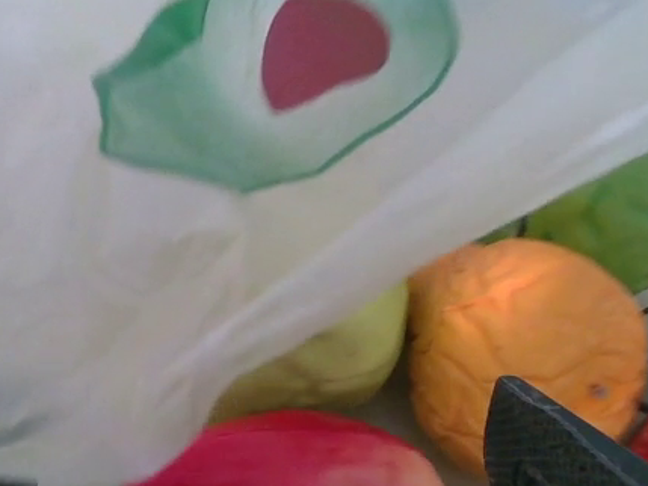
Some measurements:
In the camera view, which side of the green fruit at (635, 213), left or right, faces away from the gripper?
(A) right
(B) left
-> A
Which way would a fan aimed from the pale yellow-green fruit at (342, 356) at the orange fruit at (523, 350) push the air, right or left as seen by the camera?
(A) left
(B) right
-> B
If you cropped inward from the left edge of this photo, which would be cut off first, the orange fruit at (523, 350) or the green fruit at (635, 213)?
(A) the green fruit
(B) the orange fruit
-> B
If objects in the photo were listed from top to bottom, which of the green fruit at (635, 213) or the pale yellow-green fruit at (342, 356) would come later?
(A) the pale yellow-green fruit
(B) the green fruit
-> A
